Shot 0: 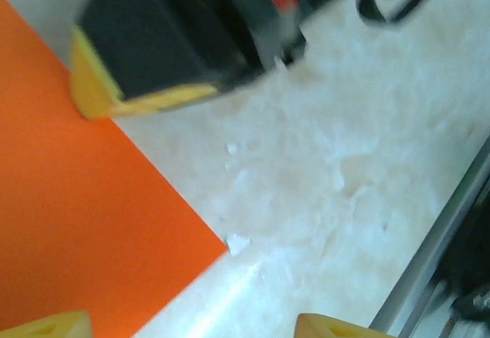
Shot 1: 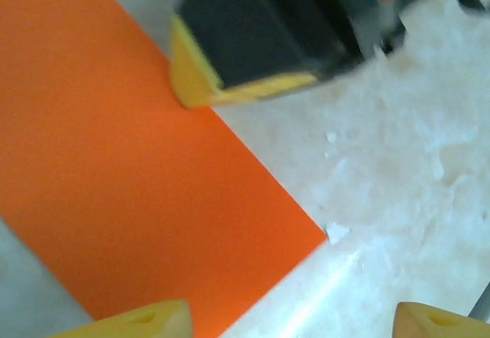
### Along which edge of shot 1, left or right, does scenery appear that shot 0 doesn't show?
Left.

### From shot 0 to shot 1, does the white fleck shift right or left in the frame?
Right.

